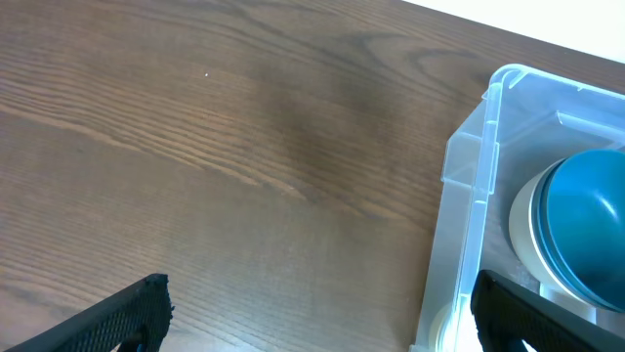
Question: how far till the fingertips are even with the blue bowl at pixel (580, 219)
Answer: Approx. 24.8 cm.

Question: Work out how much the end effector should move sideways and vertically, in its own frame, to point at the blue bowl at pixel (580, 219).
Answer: Go 32.2 cm to the right and 14.1 cm down.

